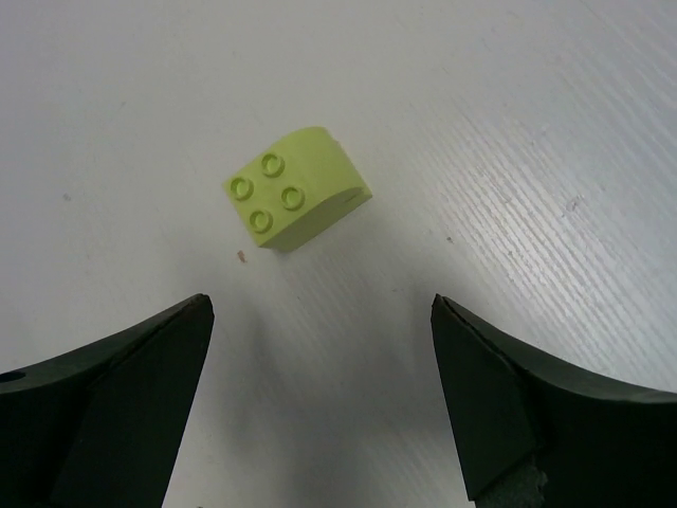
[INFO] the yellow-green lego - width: 5 centimeters
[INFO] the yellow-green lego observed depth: 16 centimeters
